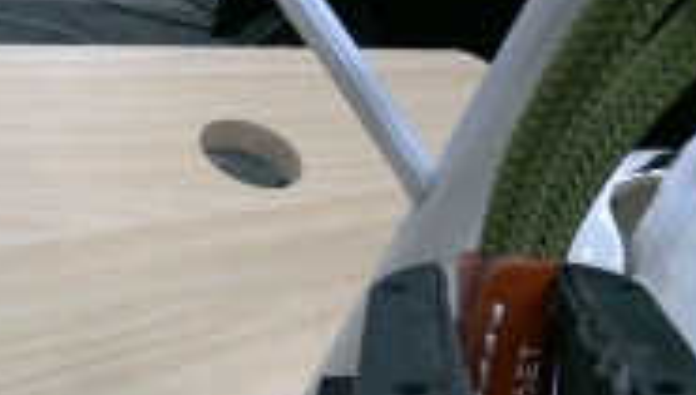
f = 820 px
what depth is the spot at pixel (265, 317) at
I need it in cm. Number only.
=> 31.3
Compare the depth of the spot at pixel (562, 54) and the spot at pixel (99, 5). Which is farther?
=> spot at pixel (99, 5)
Tell me: the spot at pixel (95, 193) or the spot at pixel (28, 9), which is nearer the camera?
=> spot at pixel (95, 193)
Depth reading at the spot at pixel (141, 325) in cm? Number only.
=> 28.8
Depth estimate for the spot at pixel (182, 133), please. I need it in cm. Number only.
=> 38.2
How far is the spot at pixel (182, 133) to the spot at pixel (141, 325) in cm? Number only.
=> 11.9
How much is the distance from the spot at pixel (28, 9) to the spot at pixel (562, 54) in cm? Number only.
=> 159.5
